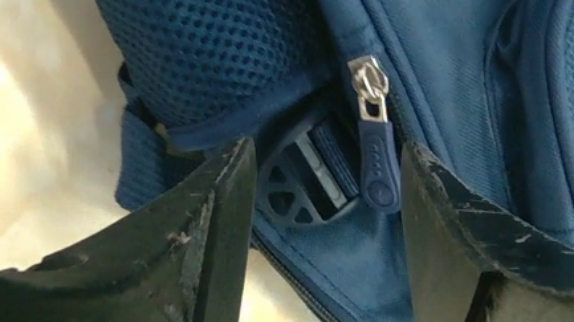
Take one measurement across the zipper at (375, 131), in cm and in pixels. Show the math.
True size ≈ 4.3 cm
Edges: (368, 56), (383, 212)
Size in pixels = √((383 − 368)² + (212 − 56)²) = 157 px
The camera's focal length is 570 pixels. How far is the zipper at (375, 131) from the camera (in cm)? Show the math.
Depth = focal length × true size / size in pixels = 570 × 4.3 / 157 = 15.6 cm
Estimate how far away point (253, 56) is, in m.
0.151
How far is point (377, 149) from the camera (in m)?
0.150
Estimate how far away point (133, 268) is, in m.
0.068
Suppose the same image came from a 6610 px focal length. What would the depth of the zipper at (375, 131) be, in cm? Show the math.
Depth = focal length × true size / size in pixels = 6610 × 4.3 / 157 = 181.0 cm
